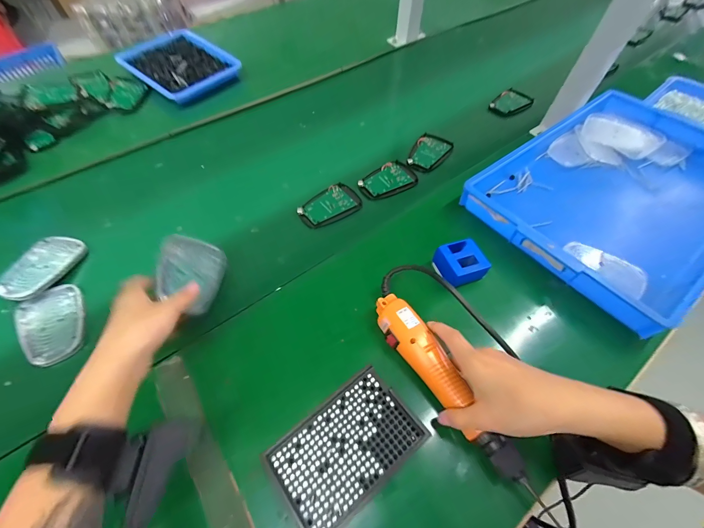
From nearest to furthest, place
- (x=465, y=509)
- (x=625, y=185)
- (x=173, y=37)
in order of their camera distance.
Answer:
1. (x=625, y=185)
2. (x=465, y=509)
3. (x=173, y=37)

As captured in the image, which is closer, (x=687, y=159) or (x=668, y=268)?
(x=668, y=268)

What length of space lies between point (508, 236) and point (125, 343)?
461mm

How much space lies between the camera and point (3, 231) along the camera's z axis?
1.812 feet

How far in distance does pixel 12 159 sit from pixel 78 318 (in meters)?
0.356

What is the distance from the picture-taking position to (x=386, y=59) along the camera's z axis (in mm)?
839

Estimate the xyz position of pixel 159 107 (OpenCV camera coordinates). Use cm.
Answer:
(-38.9, -31.6, 63.3)

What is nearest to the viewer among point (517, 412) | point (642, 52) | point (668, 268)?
point (517, 412)

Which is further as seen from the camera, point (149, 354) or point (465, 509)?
point (465, 509)

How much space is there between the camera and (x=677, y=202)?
49.2 cm

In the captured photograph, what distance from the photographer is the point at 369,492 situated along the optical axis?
281mm

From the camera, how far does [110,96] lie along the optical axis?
61.2 cm

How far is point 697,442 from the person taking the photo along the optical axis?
22.6 cm

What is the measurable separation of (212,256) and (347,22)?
1.021 metres

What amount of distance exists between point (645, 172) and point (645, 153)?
35mm

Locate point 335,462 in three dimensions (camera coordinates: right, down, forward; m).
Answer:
(-0.015, 0.187, 0.294)

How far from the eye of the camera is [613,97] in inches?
22.97

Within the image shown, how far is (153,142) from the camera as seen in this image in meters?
0.572

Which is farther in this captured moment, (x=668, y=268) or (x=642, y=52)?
(x=642, y=52)

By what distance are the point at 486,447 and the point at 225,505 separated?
247 millimetres

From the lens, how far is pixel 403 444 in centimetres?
30.1

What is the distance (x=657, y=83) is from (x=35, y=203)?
51.20 inches

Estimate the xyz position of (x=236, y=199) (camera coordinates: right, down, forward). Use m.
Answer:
(-0.258, -0.144, 0.699)
